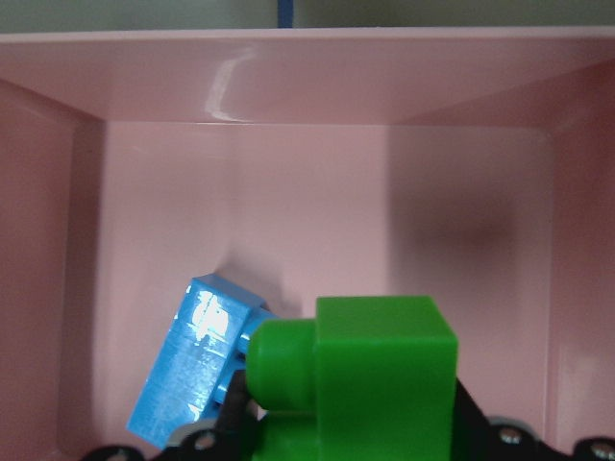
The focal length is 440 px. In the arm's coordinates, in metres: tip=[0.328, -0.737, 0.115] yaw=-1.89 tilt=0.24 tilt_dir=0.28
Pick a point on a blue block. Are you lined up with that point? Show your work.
Blue block: at (218, 316)
Spot straight below the gripper: (343, 394)
Error right in the picture ≈ -0.072 m
Error up in the picture ≈ 0.021 m
Picture right, in the arm's axes = (cos(yaw), sin(yaw)) = (cos(-1.89), sin(-1.89)) = (-0.314, -0.949)
Picture up, in the arm's axes = (-sin(yaw), cos(yaw)) = (0.949, -0.314)
Move = error right × picture right + error up × picture up = -0.072 × (-0.314, -0.949) + 0.021 × (0.949, -0.314) = (0.043, 0.062) m
Target = tip + move = (0.328, -0.737) + (0.043, 0.062) = (0.371, -0.675) m
Length of the move = √(0.043² + 0.062²) = 0.075 m
Lined up (within 0.02 m)? 0.075 ≥ 0.02, so no
